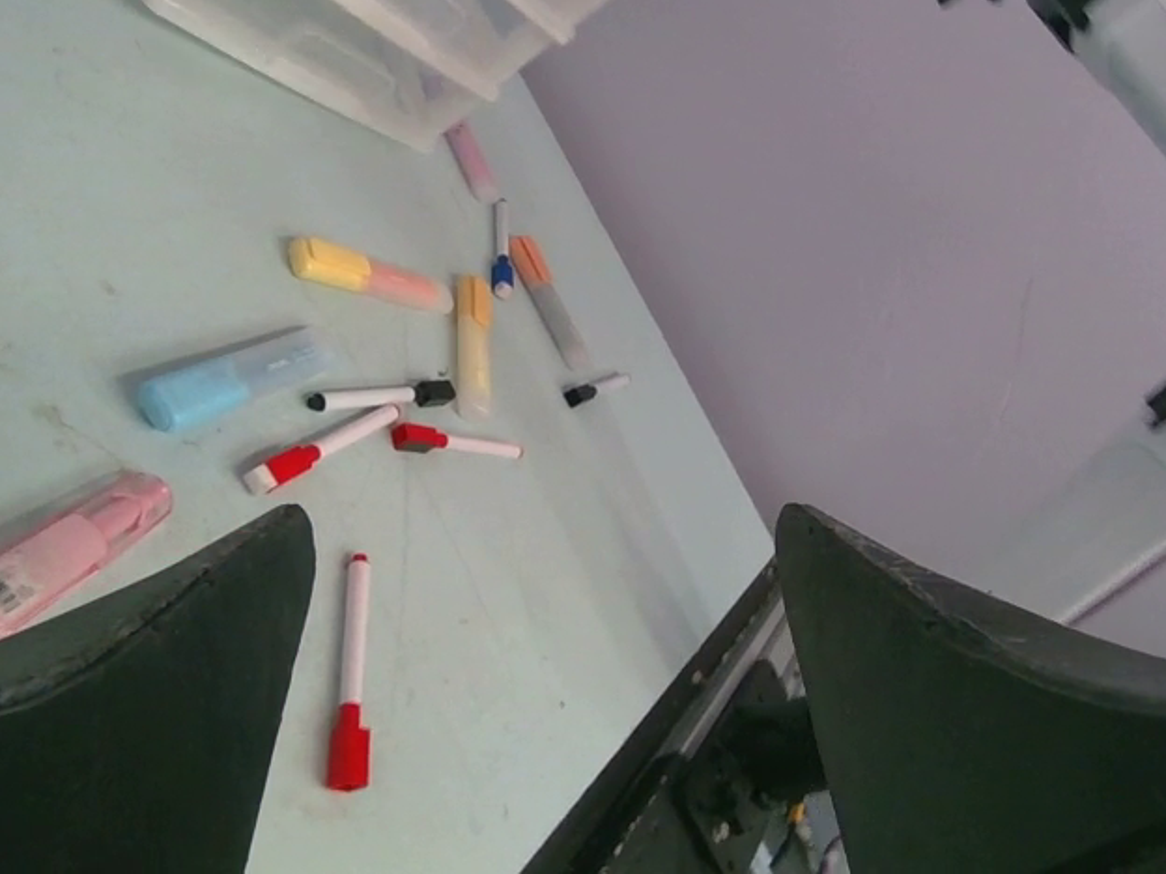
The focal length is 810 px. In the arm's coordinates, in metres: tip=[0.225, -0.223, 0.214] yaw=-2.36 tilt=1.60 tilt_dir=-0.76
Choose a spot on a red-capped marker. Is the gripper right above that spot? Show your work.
Red-capped marker: at (348, 669)
Where the gripper would land: (64, 780)
Error right in the picture ≈ 0.093 m
Error up in the picture ≈ 0.068 m
Picture right, in the arm's axes = (cos(yaw), sin(yaw)) = (cos(-2.36), sin(-2.36)) = (-0.710, -0.704)
Picture up, in the arm's axes = (-sin(yaw), cos(yaw)) = (0.704, -0.710)
Move = error right * picture right + error up * picture up = 0.093 * (-0.710, -0.704) + 0.068 * (0.704, -0.710) = (-0.018, -0.114) m
New position = tip + move = (0.225, -0.223) + (-0.018, -0.114) = (0.207, -0.337) m
Distance to move = sqrt((-0.018)^2 + (-0.114)^2) = 0.115 m
Lined up (within 0.02 m)? 0.115 >= 0.02, so no
